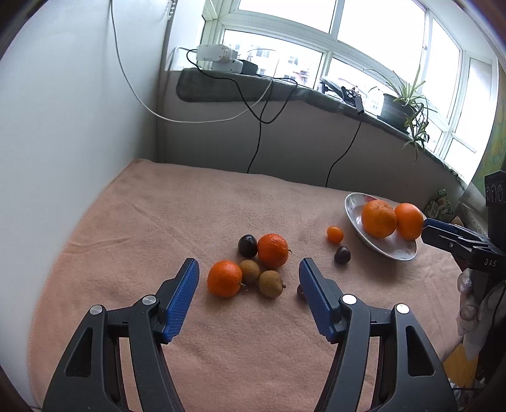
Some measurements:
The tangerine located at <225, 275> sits 17.4 centimeters from the camera.
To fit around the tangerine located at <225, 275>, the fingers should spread 3.2 centimeters.
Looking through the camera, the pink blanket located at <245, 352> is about 14.2 centimeters away.
